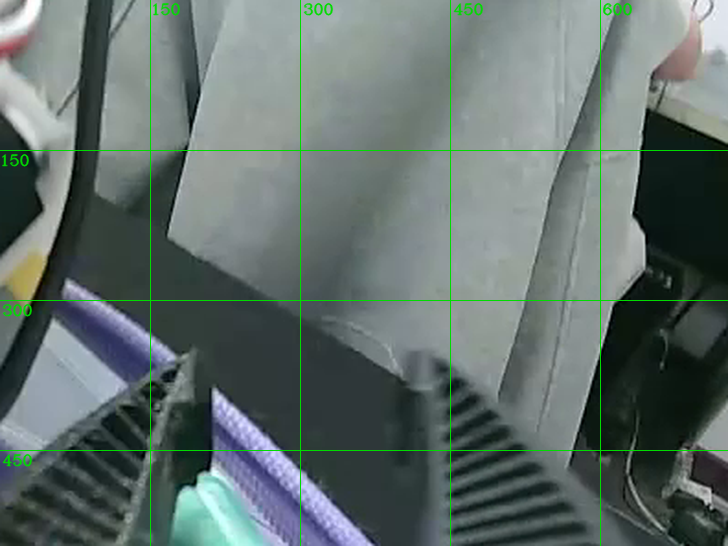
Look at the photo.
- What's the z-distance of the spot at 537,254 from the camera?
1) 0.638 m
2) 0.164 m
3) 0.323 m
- 1) 0.638 m
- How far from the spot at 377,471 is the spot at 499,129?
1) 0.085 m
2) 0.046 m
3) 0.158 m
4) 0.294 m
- 4) 0.294 m
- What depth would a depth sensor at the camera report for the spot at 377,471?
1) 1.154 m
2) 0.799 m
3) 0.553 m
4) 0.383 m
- 4) 0.383 m
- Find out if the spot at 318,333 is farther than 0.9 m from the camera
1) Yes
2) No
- 2) No
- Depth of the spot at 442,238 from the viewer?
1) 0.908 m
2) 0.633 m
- 2) 0.633 m
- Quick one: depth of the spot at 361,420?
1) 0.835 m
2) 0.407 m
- 2) 0.407 m
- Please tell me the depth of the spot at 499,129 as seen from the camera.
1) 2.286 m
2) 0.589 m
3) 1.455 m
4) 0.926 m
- 2) 0.589 m
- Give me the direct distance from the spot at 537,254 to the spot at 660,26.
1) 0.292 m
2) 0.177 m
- 2) 0.177 m
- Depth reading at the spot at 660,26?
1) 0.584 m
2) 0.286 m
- 1) 0.584 m
